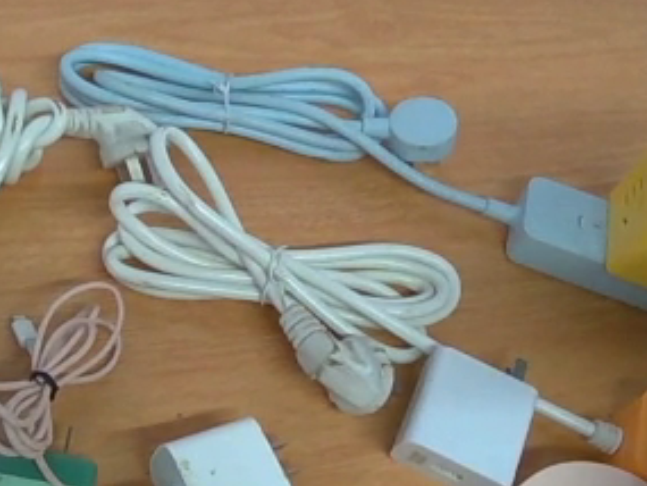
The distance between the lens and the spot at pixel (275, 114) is 18.7 inches.
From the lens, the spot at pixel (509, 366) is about 17.6 inches away.
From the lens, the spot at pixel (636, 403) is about 16.7 inches away.
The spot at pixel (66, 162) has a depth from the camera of 17.4 inches.
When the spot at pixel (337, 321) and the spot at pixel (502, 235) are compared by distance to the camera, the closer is the spot at pixel (337, 321).
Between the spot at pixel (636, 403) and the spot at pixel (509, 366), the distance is 2.3 inches.
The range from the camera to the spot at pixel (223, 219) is 15.7 inches.
